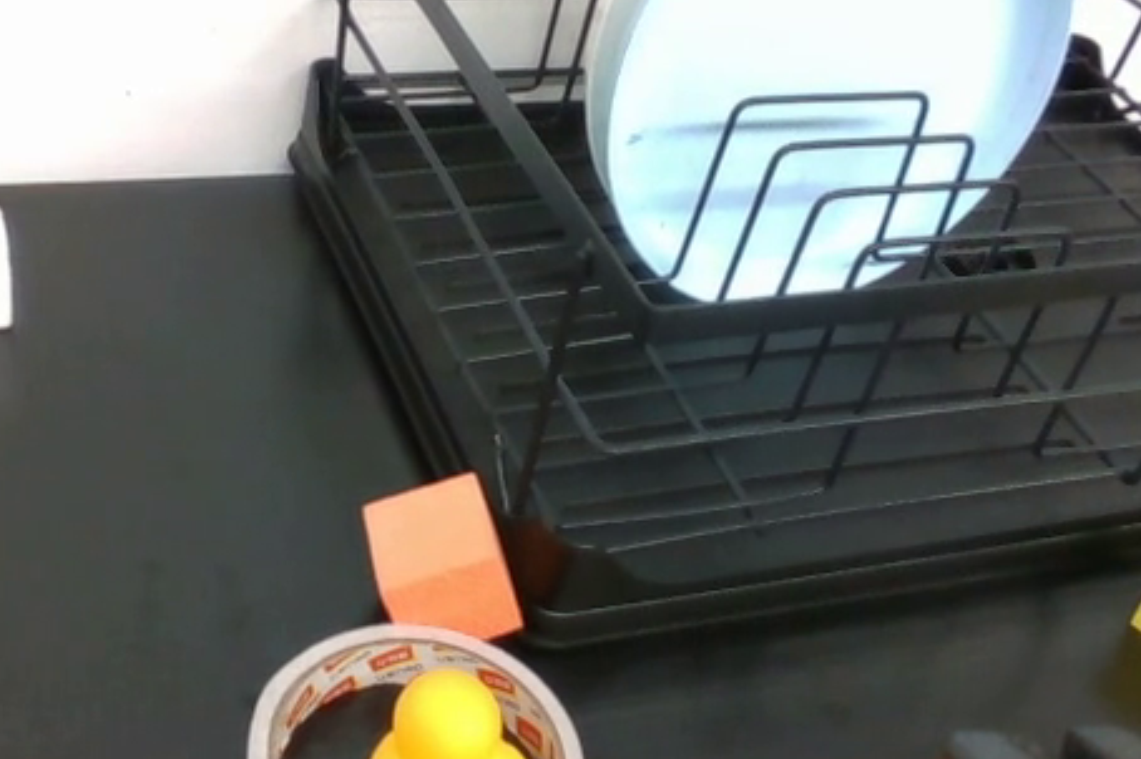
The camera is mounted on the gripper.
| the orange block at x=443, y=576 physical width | 4.0cm |
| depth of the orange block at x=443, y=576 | 46.7cm |
